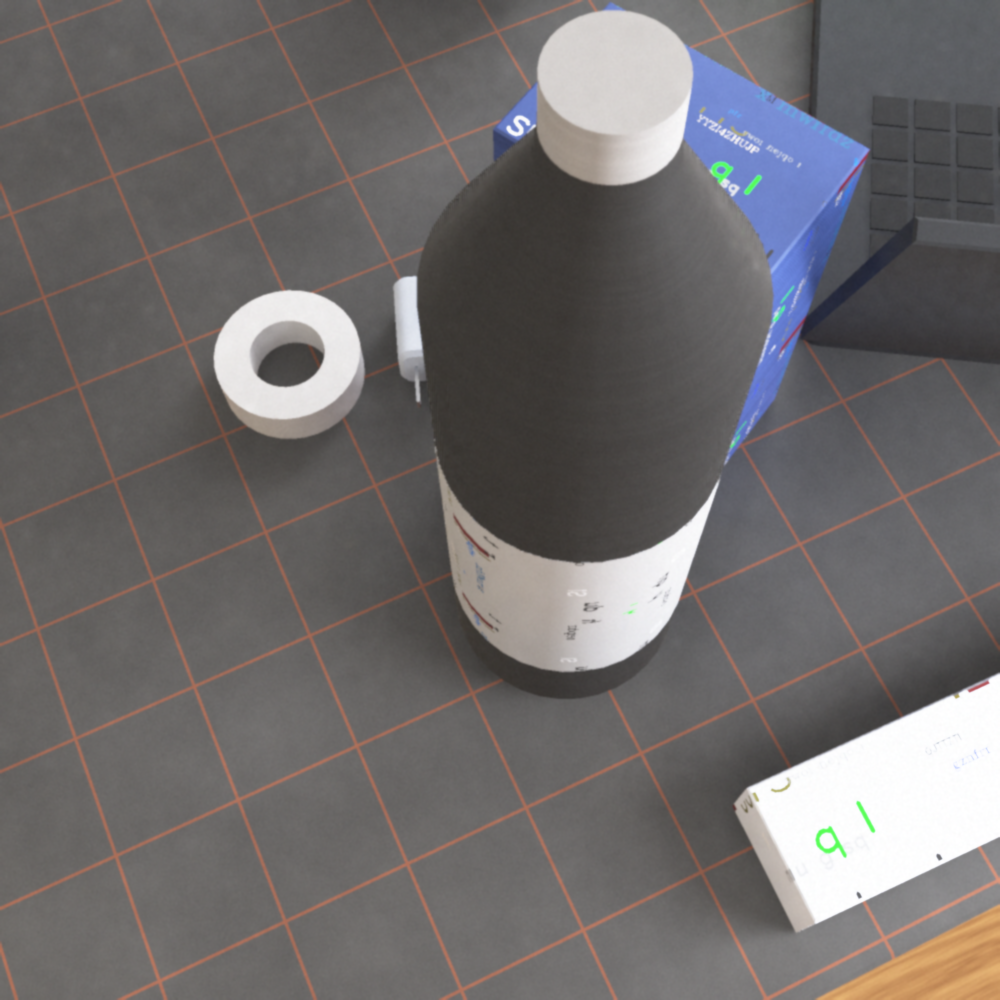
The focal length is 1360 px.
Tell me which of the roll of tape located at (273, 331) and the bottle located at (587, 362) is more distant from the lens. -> roll of tape
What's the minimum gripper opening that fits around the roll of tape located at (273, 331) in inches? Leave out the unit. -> 2.4
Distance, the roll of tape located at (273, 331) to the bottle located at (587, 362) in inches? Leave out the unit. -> 12.0
